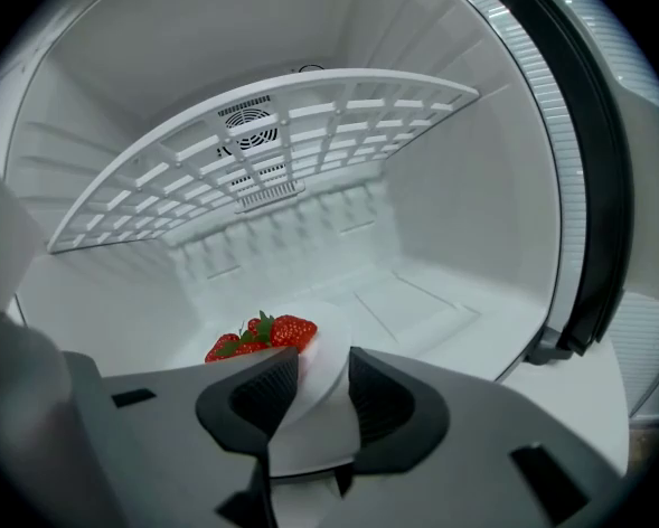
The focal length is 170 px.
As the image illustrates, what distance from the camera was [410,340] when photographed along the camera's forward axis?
11.4 centimetres

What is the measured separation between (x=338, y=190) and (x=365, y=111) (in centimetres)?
14.0

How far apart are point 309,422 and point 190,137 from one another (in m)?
0.354

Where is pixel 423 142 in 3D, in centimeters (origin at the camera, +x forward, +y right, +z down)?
(14.5, 10.1, -12.9)

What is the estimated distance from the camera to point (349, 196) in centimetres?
23.6

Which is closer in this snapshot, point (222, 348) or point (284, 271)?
point (222, 348)

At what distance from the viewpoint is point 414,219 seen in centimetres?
21.1

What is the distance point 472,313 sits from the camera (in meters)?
0.112

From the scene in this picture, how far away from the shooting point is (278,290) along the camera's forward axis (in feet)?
0.789

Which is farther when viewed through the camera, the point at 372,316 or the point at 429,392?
the point at 372,316

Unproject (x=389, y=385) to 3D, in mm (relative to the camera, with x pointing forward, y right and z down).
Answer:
(67, 29, 57)

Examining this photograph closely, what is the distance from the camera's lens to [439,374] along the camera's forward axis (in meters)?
0.067

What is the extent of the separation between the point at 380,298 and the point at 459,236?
0.108 metres

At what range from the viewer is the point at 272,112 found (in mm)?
187

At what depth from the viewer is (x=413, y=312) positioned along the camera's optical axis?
0.143 m

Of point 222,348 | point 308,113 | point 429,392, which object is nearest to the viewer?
point 429,392

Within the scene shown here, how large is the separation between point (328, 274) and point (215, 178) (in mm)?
186

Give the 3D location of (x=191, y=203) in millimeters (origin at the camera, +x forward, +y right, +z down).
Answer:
(137, -140, -63)

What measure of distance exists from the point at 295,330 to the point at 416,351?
0.289 ft

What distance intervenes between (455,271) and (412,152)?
0.476ft

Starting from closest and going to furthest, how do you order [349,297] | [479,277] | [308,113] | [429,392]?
[429,392] → [308,113] → [479,277] → [349,297]

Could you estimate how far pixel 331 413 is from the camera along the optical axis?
0.078 meters

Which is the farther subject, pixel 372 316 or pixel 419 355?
pixel 372 316
